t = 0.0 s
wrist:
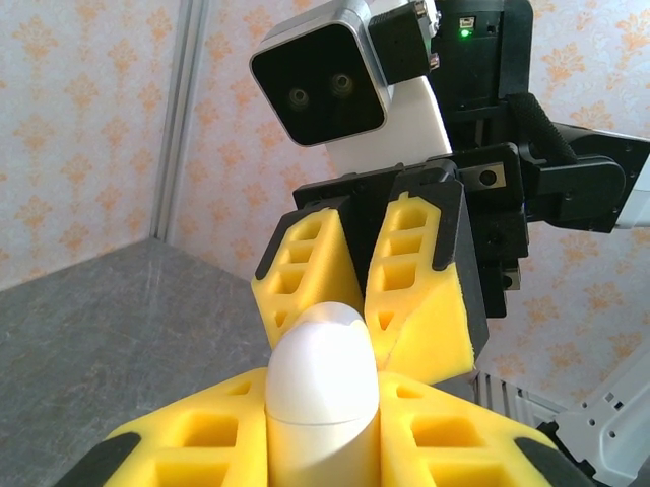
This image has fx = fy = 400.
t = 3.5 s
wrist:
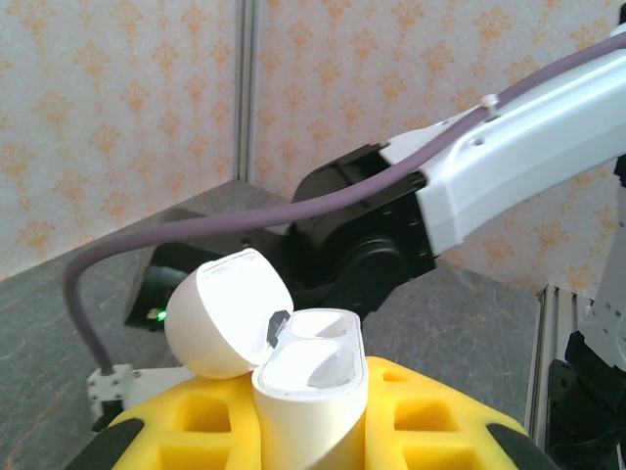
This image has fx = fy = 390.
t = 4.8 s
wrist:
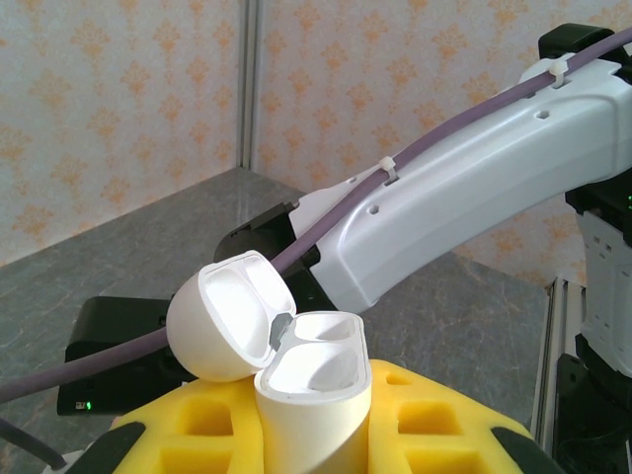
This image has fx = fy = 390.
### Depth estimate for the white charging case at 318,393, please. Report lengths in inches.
2.5 inches

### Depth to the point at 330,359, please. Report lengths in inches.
2.8 inches

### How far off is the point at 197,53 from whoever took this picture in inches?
29.4 inches

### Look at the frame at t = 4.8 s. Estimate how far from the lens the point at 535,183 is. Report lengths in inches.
7.8 inches

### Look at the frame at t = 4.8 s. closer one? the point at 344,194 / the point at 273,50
The point at 344,194

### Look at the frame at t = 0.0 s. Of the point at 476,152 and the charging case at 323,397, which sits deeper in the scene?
The point at 476,152

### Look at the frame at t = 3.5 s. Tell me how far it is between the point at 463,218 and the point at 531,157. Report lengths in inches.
1.9 inches

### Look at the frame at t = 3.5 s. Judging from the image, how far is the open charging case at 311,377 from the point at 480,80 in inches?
28.2 inches

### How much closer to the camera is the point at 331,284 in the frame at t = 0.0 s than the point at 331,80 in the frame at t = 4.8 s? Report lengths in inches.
25.6 inches

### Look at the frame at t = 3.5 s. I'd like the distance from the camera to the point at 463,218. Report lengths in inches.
8.0 inches

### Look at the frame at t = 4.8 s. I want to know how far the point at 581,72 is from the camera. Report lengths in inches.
7.7 inches

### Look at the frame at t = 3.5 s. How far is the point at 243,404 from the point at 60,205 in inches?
26.9 inches

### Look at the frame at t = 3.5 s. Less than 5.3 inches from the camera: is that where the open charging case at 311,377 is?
Yes

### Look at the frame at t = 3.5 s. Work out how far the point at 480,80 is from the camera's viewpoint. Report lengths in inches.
25.7 inches

